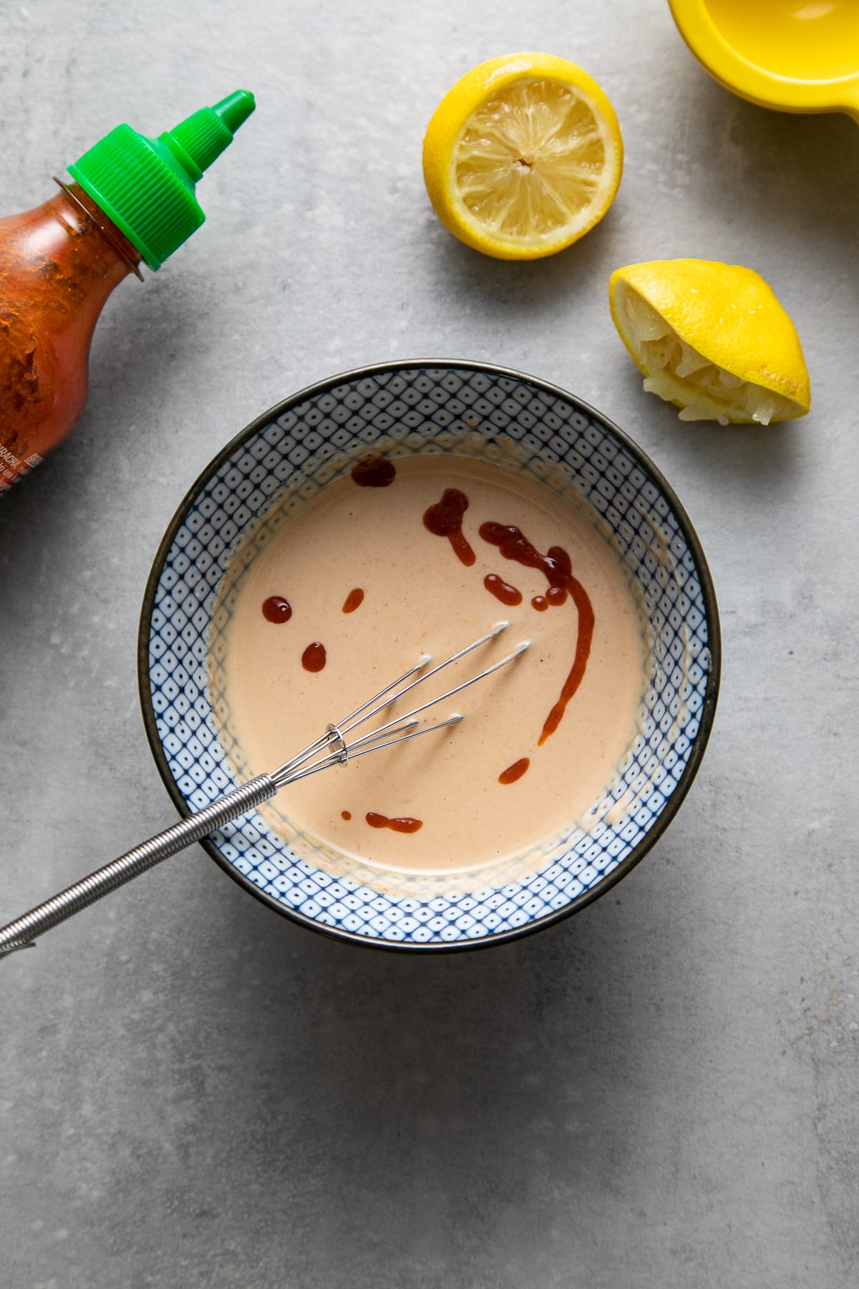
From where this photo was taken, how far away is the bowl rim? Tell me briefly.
Maybe 34.3 centimetres.
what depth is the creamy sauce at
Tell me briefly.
It's about 38.3 centimetres away.
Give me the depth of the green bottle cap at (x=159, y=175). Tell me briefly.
I'd say 35.6 centimetres.
